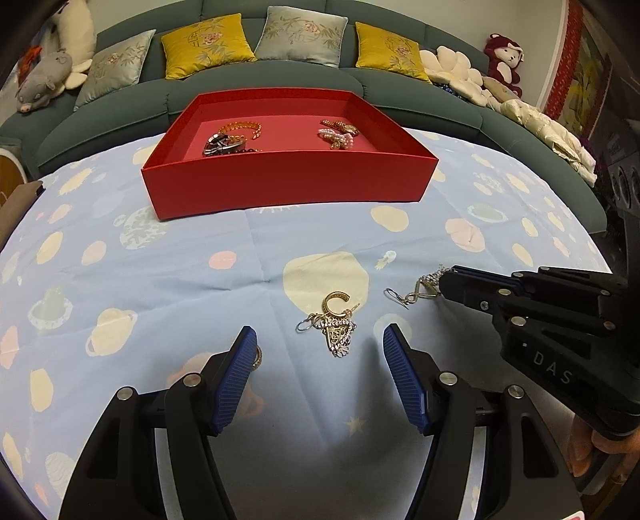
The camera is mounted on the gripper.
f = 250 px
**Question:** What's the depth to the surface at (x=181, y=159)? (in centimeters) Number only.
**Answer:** 21.8

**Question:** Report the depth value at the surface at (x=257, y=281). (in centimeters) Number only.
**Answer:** 14.7

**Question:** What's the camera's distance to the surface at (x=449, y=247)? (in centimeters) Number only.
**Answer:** 19.0

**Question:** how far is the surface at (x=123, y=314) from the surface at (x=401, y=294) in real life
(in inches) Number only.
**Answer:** 7.1

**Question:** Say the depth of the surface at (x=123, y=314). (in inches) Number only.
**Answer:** 4.6

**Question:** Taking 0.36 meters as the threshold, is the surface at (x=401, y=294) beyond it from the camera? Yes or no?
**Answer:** No

